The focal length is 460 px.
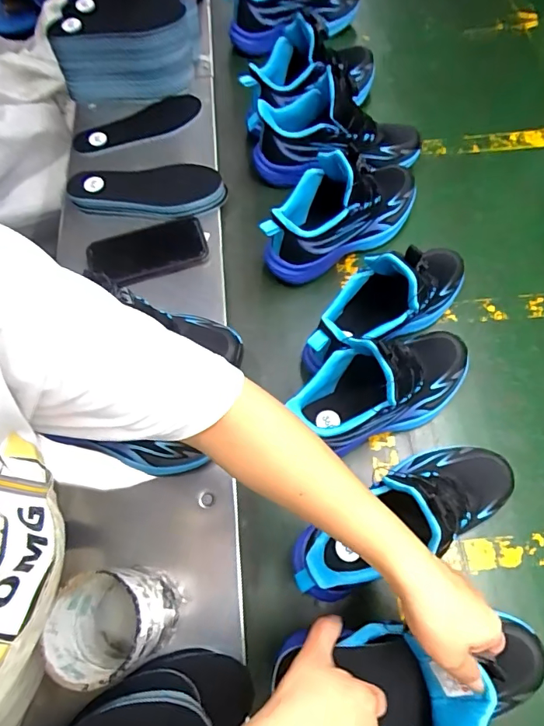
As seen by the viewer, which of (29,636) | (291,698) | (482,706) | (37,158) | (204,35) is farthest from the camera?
(37,158)

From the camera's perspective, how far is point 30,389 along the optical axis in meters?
0.246

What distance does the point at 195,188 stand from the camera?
662 millimetres

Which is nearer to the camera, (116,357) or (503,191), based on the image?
(116,357)

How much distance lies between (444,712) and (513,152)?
76.1 cm

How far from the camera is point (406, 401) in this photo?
48.8 cm

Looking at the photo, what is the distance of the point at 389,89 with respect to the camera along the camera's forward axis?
83.2 cm

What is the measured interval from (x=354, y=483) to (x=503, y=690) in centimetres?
26.5

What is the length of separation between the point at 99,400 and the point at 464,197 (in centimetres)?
66.5

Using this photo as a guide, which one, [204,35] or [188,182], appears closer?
[188,182]

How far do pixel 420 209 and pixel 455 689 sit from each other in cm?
59.6

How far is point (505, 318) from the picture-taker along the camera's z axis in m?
0.610

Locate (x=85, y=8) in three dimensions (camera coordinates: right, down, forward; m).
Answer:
(-0.288, -0.548, 0.710)

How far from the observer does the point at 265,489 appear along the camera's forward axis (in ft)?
1.067

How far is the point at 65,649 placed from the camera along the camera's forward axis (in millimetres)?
388

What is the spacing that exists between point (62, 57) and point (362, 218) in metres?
0.525

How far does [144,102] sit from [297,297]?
455 mm

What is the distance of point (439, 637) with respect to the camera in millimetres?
310

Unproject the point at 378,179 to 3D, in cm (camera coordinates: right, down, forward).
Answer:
(14.8, -25.5, 63.7)

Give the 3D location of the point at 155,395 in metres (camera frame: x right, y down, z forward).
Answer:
(-0.073, 0.020, 0.287)

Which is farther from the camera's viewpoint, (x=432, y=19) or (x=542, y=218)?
(x=432, y=19)

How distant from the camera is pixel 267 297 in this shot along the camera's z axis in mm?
652

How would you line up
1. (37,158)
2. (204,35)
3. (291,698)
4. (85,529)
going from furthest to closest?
(37,158) → (204,35) → (85,529) → (291,698)
